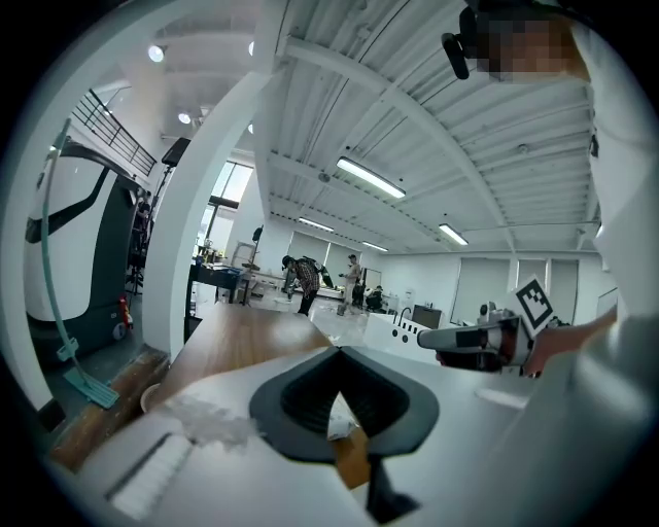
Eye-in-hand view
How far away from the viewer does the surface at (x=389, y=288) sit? around 526.3 cm
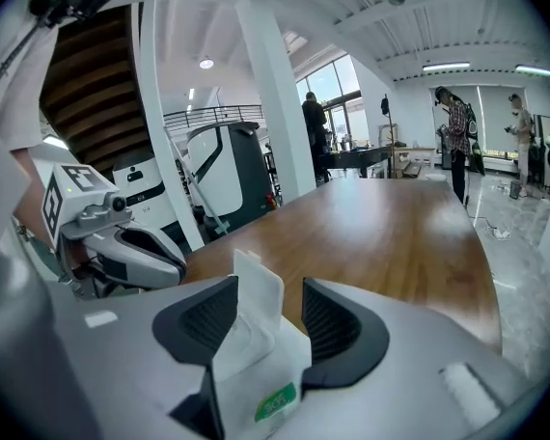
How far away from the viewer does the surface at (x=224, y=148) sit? around 113.3 cm
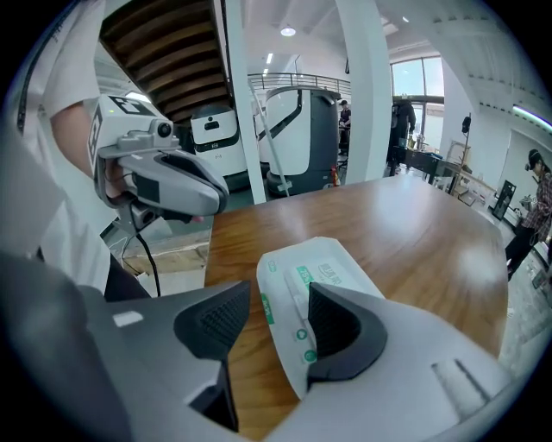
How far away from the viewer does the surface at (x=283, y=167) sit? around 121.4 cm
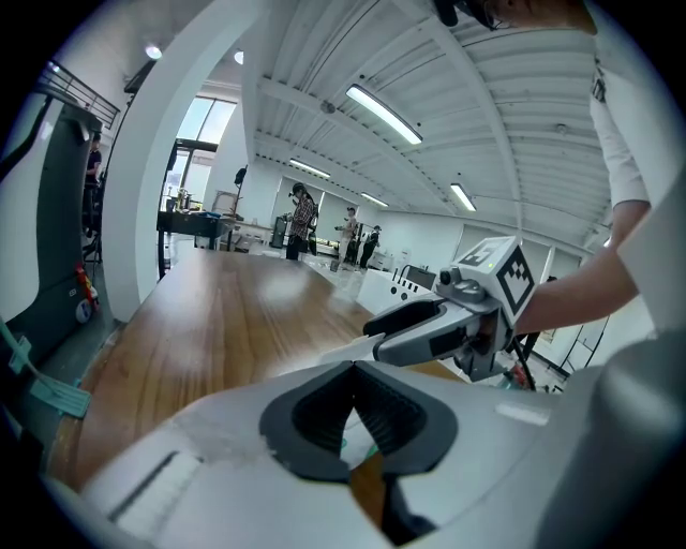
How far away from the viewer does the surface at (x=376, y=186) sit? around 434.3 cm
